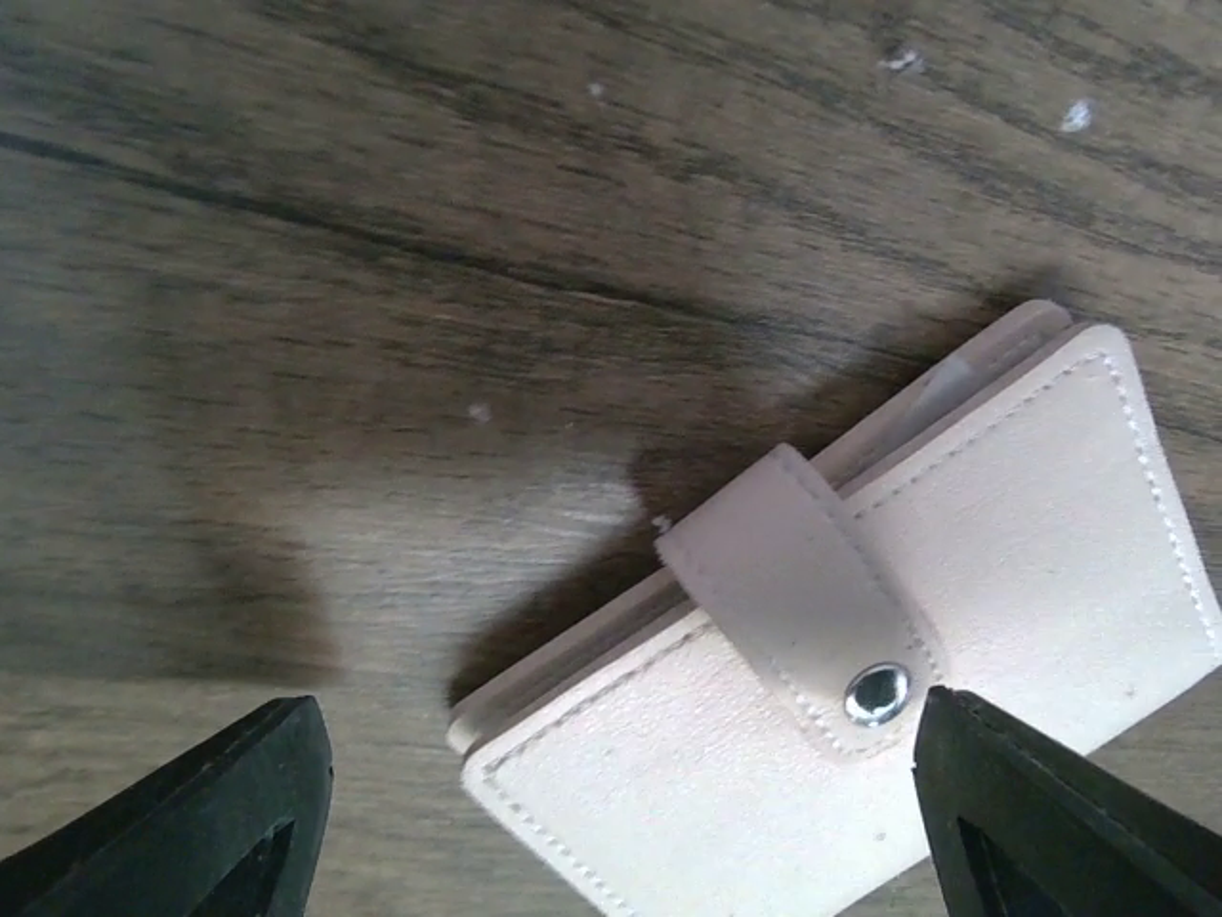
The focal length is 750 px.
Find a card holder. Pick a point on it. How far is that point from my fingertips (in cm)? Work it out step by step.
Where the fingertips would meet: pixel (623, 737), depth ≈ 9.5 cm
Card holder: pixel (646, 753), depth ≈ 10.6 cm
Ahead = object depth - fingertip depth = 10.6 - 9.5 = 1.1 cm
Right of the fingertips ≈ 0.3 cm
Down from the fingertips ≈ 0.6 cm
Total distance = sqrt(ahead^2 + right^2 + down^2) = sqrt(1.1^2 + 0.3^2 + 0.6^2) = 1.3 cm
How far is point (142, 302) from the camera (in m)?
0.079
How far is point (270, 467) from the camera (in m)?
0.090
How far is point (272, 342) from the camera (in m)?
0.084
